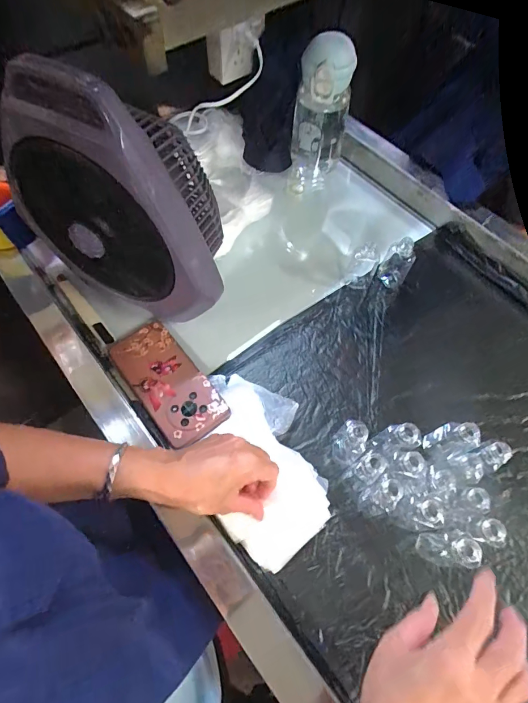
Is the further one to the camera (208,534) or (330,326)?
(330,326)

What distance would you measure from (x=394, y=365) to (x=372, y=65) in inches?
16.28

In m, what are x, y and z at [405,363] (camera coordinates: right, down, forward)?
(0.187, 0.016, 0.505)

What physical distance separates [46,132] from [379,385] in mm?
435

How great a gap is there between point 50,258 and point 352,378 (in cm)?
43.9

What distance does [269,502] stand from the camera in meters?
0.49

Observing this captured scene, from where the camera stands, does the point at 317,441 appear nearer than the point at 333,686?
No

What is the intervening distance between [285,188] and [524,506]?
0.54 metres

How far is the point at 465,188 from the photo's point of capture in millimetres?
590

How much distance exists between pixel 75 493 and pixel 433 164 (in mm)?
653

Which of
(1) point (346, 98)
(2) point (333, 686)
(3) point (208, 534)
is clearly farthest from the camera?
(1) point (346, 98)

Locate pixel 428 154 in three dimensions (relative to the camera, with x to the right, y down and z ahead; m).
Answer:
(0.258, -0.308, 0.596)

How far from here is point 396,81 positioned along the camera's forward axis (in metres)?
0.55

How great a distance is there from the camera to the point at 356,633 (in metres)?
0.37

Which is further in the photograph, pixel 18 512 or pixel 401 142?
pixel 401 142

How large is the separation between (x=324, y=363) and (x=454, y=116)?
42.2 centimetres

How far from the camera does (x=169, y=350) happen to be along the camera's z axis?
1.560 ft

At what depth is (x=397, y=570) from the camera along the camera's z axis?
39.5 cm

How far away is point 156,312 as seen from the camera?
1.674 feet

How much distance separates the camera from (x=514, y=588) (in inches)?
15.20

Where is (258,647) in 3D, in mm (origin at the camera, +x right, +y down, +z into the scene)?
(-6, 311, 401)

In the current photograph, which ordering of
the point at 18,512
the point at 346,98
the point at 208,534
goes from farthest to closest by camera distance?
the point at 346,98 > the point at 208,534 > the point at 18,512

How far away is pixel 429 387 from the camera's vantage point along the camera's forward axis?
0.49 metres
